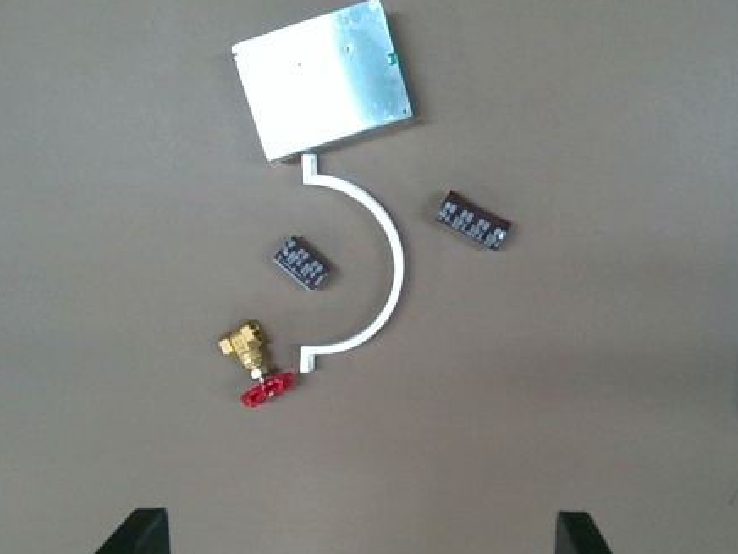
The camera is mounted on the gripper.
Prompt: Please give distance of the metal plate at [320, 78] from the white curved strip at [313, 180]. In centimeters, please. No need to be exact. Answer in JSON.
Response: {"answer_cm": 9}

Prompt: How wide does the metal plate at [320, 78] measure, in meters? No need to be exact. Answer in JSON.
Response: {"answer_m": 0.13}

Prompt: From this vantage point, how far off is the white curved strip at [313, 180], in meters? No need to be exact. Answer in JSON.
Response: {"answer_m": 0.57}

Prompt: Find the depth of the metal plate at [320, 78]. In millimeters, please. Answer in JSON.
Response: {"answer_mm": 544}

